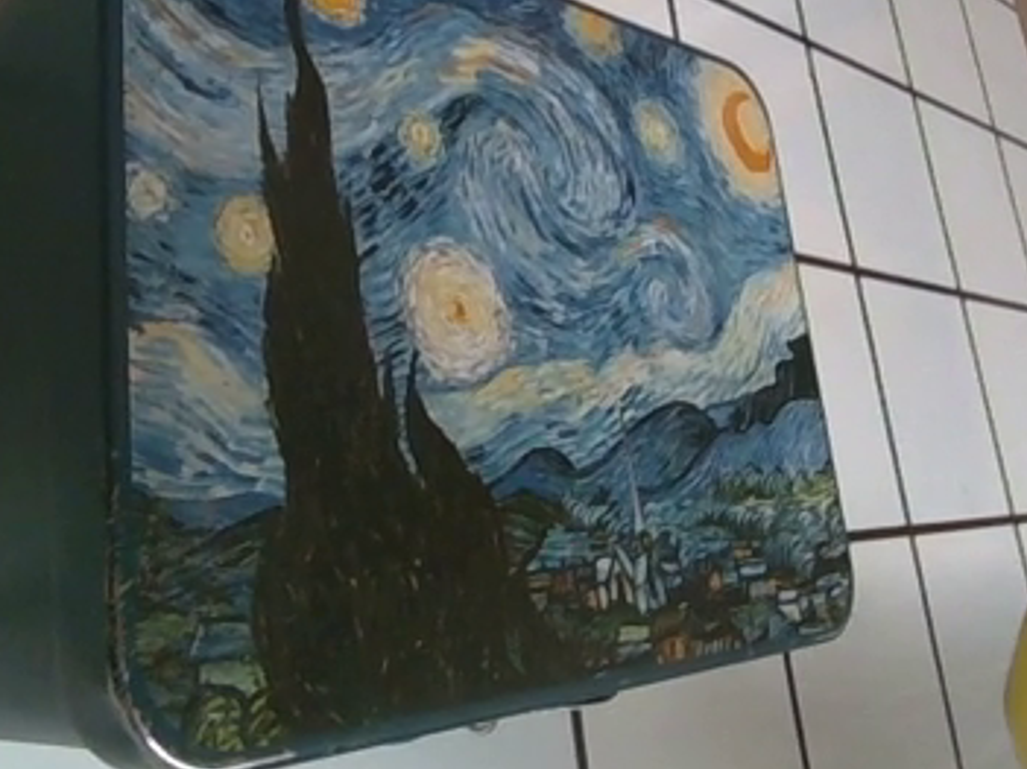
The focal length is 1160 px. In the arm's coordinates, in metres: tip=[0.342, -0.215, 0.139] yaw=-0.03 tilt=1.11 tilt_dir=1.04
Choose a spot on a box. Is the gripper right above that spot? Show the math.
Box: pixel (460, 366)
Spot straight below the gripper: (96, 678)
Error right in the picture ≈ 0.055 m
Error up in the picture ≈ 0.049 m
Picture right, in the arm's axes = (cos(yaw), sin(yaw)) = (cos(-0.03), sin(-0.03)) = (1.000, -0.030)
Picture up, in the arm's axes = (-sin(yaw), cos(yaw)) = (0.030, 1.000)
Move = error right · picture right + error up · picture up = 0.055 · (1.000, -0.030) + 0.049 · (0.030, 1.000) = (0.056, 0.047) m
Target = tip + move = (0.342, -0.215) + (0.056, 0.047) = (0.398, -0.168) m
Length of the move = √(0.056² + 0.047²) = 0.073 m
Lined up (within 0.02 m)? 0.073 ≥ 0.02, so no
